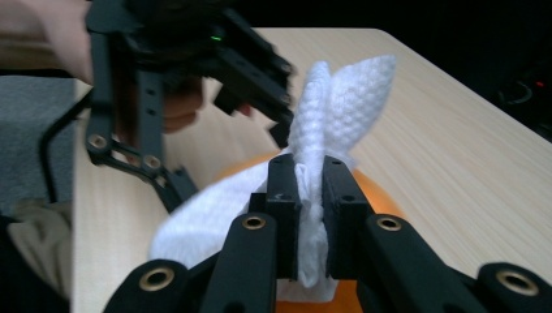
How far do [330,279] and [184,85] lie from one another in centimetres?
15.0

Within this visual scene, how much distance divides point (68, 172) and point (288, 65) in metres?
1.155

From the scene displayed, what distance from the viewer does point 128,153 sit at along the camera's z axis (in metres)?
0.126

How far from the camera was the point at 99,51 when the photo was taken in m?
0.129

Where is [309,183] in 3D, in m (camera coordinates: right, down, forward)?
(0.011, 0.009, 0.093)

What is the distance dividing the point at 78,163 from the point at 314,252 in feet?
0.822

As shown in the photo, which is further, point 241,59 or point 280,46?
point 280,46

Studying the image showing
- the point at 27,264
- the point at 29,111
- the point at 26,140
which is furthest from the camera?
the point at 29,111

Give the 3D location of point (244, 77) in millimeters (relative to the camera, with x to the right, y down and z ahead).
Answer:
(-18, -45, 161)

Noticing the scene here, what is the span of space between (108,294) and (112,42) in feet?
0.506

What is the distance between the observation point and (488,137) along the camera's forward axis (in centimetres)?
40.1

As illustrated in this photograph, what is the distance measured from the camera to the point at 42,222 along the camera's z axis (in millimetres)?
304

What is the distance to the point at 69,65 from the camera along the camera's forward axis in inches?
7.13

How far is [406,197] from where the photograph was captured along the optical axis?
28.9 cm

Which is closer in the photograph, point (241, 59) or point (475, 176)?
point (241, 59)

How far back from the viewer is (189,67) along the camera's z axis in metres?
0.154

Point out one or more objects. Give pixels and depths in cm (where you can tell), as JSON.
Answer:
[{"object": "ball", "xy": [374, 189]}, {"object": "wipe", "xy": [345, 98], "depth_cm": 12.6}]

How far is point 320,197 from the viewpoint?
0.090 meters
